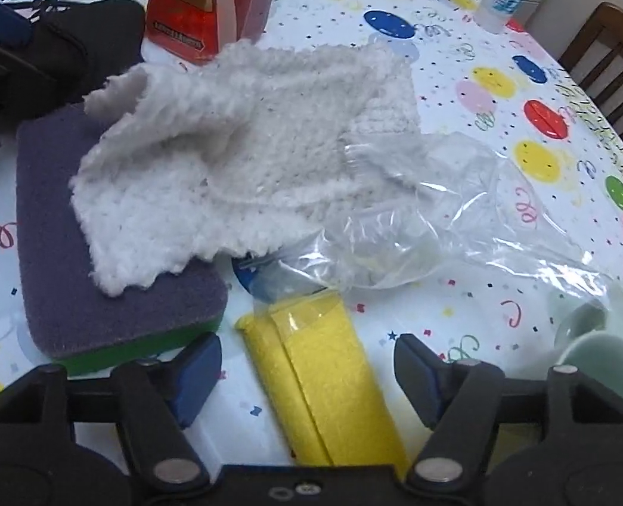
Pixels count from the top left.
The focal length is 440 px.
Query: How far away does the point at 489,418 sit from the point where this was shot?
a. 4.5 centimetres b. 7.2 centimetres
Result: b
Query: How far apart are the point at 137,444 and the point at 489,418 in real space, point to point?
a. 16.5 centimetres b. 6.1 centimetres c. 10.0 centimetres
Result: b
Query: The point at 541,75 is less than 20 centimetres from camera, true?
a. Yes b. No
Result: b
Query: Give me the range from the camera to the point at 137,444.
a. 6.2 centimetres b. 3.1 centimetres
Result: a
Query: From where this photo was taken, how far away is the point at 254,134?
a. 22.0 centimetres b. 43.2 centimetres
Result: a
